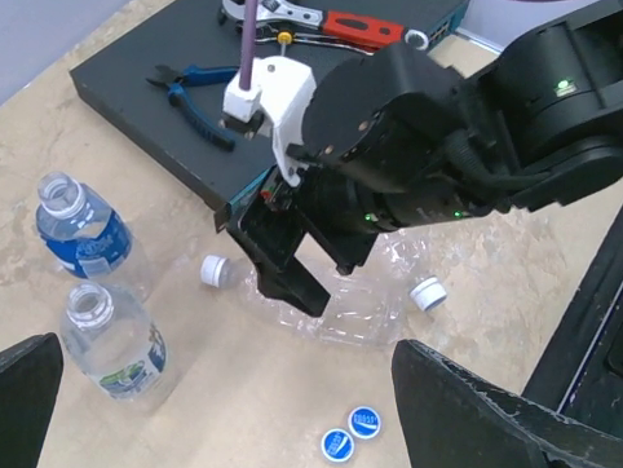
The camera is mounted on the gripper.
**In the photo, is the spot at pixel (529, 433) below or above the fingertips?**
Below.

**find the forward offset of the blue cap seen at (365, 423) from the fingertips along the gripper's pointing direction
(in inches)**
5.7 inches.

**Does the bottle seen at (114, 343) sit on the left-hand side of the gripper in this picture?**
Yes.

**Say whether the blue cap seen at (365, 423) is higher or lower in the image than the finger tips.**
Lower.

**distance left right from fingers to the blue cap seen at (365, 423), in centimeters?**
11.0 centimeters to the right.

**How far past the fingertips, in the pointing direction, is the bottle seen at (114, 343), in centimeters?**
13.9 centimeters.

